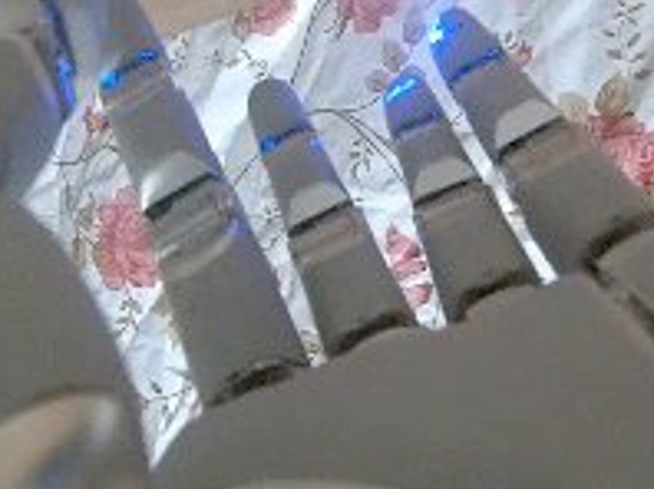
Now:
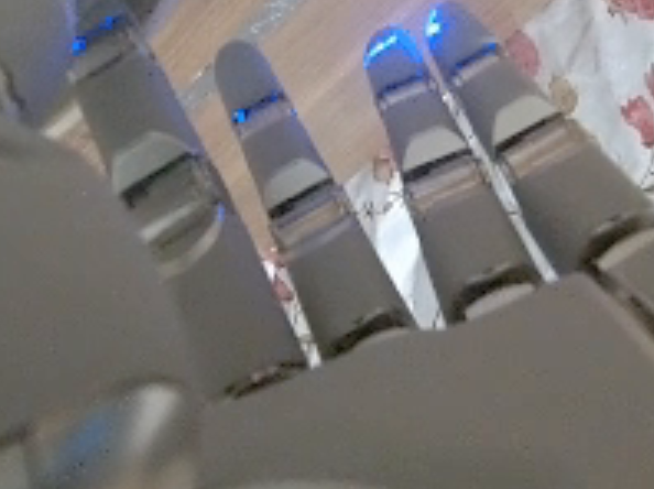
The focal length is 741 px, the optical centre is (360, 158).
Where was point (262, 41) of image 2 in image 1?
out of view
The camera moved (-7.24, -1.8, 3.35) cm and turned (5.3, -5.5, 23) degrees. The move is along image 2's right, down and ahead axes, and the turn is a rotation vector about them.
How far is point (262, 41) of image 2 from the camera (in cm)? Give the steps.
Match in image 1: out of view, so can't triangulate
Depth ≈ 28.9 cm
